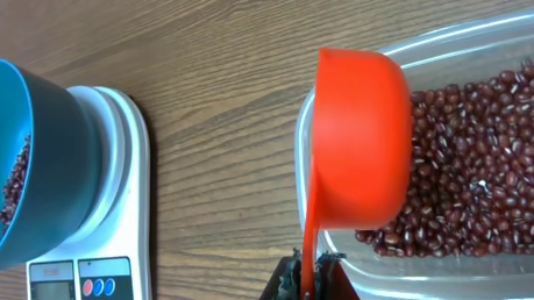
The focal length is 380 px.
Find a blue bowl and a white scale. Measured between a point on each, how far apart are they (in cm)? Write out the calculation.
Blue bowl: pixel (11, 106), depth ≈ 33.8 cm
White scale: pixel (87, 278), depth ≈ 32.5 cm
Gap across the image ≈ 16.9 cm
Depth gap = 33.8 − 32.5 = 1.3 cm
Total distance = √(gap across the image² + depth gap²) = √(16.9² + 1.3²) = 16.9 cm
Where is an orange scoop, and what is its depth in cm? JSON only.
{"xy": [360, 169], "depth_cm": 10.6}
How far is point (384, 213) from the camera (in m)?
0.112
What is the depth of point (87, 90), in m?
0.340
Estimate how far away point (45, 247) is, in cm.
28.4
